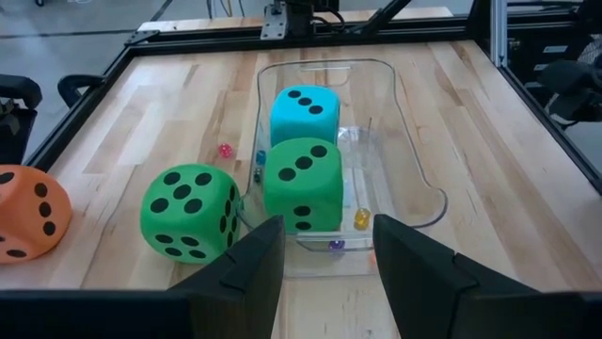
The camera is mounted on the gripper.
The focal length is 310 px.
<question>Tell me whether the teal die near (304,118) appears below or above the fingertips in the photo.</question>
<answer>above</answer>
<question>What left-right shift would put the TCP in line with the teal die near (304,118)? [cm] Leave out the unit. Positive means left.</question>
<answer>1</answer>
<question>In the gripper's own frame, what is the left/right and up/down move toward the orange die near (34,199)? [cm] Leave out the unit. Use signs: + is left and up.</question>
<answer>29, -8</answer>
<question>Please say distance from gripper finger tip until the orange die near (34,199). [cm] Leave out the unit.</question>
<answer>36</answer>
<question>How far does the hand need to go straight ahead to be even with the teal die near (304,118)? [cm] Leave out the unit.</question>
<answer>26</answer>
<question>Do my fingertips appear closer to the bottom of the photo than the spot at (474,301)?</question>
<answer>no</answer>
